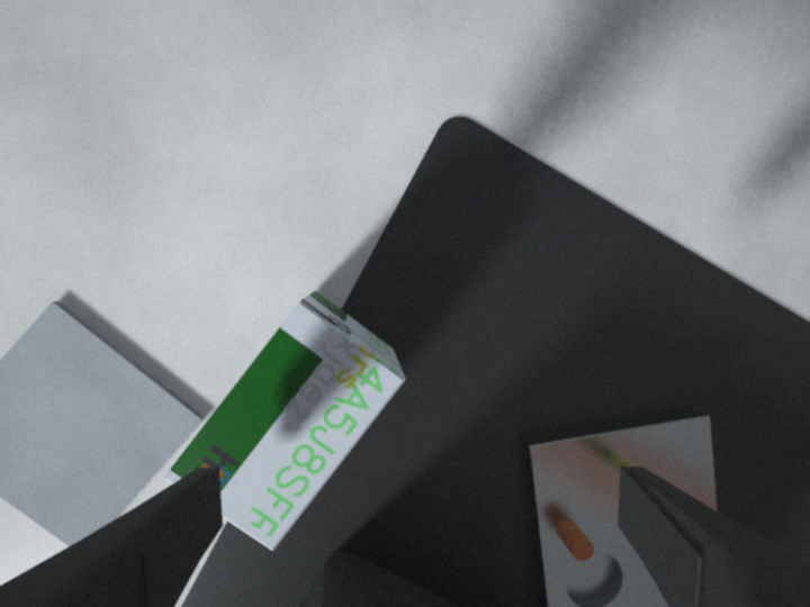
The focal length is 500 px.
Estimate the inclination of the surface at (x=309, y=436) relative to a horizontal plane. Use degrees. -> Around 0°
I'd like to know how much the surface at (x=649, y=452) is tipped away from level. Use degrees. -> Around 0°
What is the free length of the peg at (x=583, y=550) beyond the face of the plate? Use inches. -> Around 0.6 in
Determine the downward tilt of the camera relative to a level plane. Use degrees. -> Around 83°
